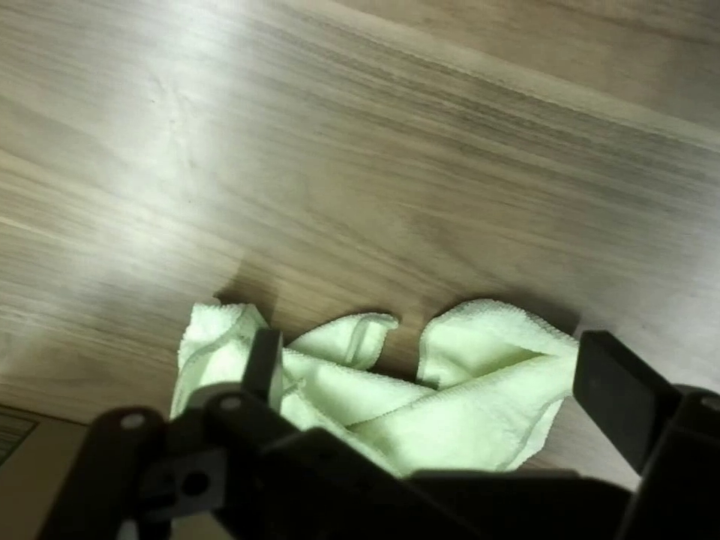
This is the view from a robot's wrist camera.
Along the viewing direction, how far away is the surface at (49, 53)?
Looks like 30.4 centimeters.
need distance the surface at (459, 235) to the surface at (418, 34)
They're about 11.8 centimeters apart.
The surface at (58, 166): more than 40 centimeters from the lens or not?
No
Say the depth of the surface at (459, 235).
34.0 centimeters.
what is distance of the surface at (120, 150) to the camera
Its depth is about 32.2 centimeters.
